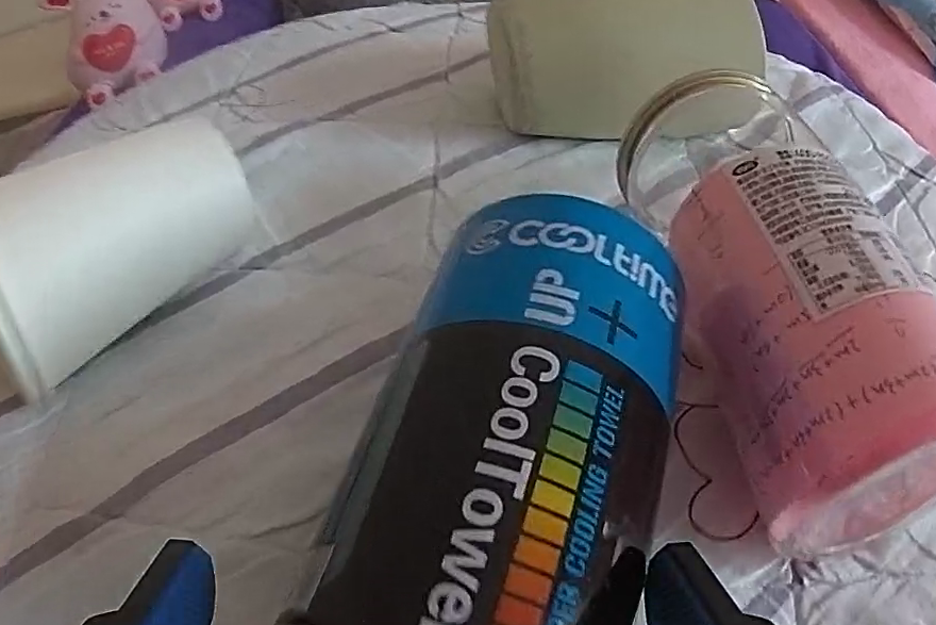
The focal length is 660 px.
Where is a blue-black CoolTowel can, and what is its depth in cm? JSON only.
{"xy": [525, 459], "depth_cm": 10.6}
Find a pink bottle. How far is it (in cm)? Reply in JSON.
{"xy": [822, 332], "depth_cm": 12.1}
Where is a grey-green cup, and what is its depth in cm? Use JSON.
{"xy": [625, 55], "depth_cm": 21.6}
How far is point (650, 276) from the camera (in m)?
0.138
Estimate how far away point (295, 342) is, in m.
0.199
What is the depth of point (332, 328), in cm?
20.1
